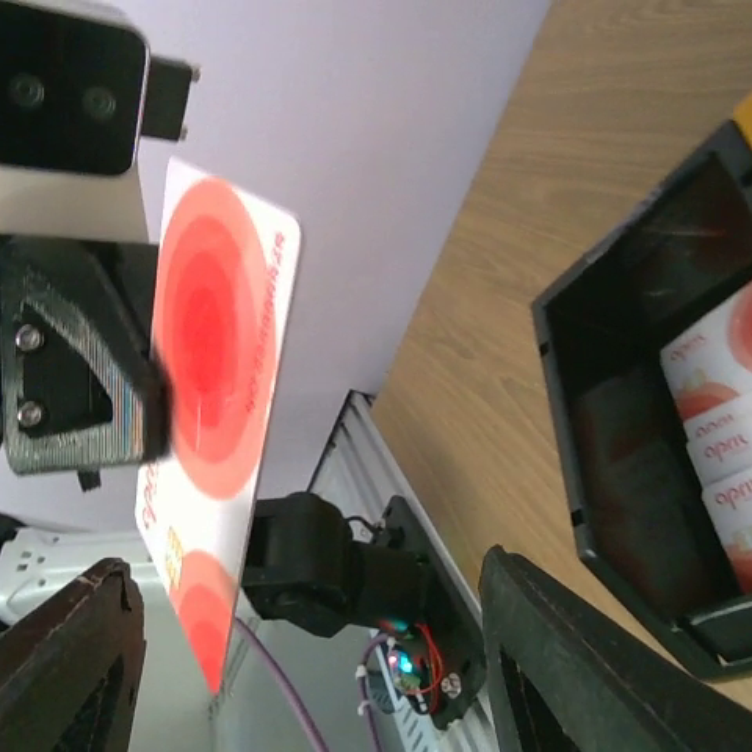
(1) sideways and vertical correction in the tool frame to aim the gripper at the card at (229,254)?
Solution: Left: 13 mm; up: 47 mm
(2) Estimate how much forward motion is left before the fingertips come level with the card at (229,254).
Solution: 22 mm
